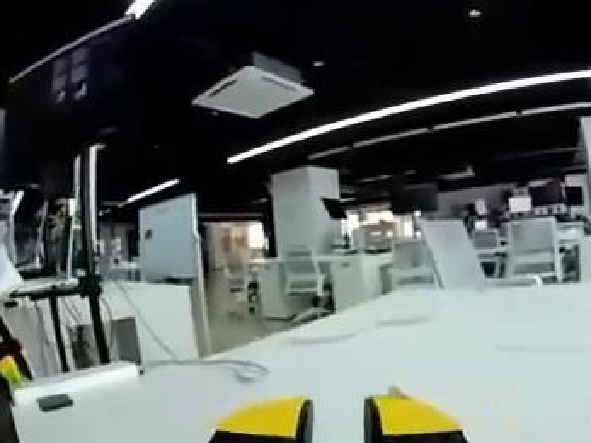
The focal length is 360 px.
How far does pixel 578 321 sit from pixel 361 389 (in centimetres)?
45.0

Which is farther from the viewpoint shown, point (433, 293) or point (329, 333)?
point (433, 293)

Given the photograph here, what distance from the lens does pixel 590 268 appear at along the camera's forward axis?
2.177 metres

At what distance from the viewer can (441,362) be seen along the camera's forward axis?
465 millimetres

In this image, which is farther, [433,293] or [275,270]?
[275,270]

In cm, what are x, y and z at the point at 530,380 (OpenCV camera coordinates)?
(27.9, 19.3, 33.3)

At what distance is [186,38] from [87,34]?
2199mm

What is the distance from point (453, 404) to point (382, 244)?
442.3 cm

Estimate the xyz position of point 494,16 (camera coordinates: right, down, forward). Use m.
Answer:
(1.705, -1.873, 2.455)

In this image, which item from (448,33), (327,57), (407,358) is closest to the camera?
(407,358)

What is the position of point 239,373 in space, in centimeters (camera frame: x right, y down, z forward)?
(-9.0, 23.0, 50.8)

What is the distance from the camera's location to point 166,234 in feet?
8.834

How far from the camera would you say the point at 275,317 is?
442.3cm

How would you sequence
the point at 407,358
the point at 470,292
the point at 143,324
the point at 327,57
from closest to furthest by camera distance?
the point at 407,358, the point at 470,292, the point at 143,324, the point at 327,57

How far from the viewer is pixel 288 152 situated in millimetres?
4952

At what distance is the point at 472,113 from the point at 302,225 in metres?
2.838

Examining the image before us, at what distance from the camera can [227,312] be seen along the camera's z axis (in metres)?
4.992

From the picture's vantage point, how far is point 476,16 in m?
2.192

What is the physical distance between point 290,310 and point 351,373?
12.947 feet

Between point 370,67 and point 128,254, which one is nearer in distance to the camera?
point 370,67

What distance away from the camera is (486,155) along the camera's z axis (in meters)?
4.652

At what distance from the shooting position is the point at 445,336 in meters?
0.587

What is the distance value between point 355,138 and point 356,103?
53.6 cm
